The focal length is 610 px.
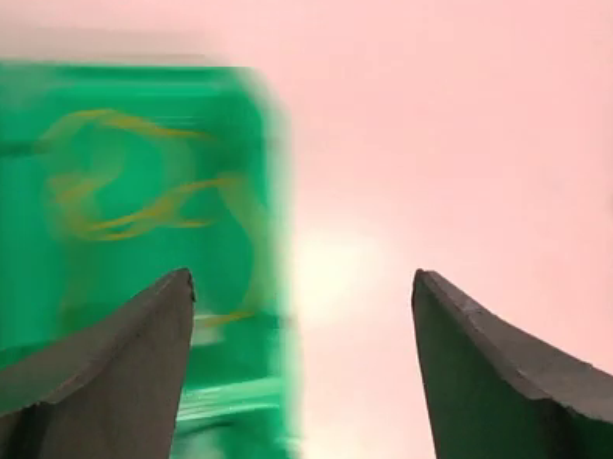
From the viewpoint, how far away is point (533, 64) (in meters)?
0.455

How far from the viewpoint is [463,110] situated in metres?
0.432

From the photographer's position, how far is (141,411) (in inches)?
4.07

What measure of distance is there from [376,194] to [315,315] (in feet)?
0.294

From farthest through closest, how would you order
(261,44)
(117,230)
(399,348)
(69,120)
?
(399,348)
(261,44)
(117,230)
(69,120)

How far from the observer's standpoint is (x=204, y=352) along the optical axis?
34.6 cm

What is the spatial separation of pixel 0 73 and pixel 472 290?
323 millimetres

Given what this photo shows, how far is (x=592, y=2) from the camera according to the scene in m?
0.477

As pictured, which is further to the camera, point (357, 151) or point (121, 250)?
point (357, 151)

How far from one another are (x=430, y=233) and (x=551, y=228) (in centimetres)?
10.5

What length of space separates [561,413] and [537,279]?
41.1cm

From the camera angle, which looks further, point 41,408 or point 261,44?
point 261,44

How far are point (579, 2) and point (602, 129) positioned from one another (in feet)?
0.335

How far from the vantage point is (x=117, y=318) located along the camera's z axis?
0.108 m

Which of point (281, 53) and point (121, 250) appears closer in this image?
point (121, 250)

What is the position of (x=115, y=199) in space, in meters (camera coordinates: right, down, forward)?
(-0.109, -0.017, 0.348)

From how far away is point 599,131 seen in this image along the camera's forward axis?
475mm

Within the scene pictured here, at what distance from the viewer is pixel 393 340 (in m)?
0.410

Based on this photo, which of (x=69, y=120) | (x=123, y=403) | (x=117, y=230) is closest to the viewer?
(x=123, y=403)

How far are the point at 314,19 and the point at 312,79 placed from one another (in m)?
0.041

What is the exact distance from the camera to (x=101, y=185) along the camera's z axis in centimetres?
34.5

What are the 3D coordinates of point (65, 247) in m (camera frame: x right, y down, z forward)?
(-0.133, 0.010, 0.337)

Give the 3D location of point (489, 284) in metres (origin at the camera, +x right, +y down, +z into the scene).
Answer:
(0.131, 0.039, 0.436)
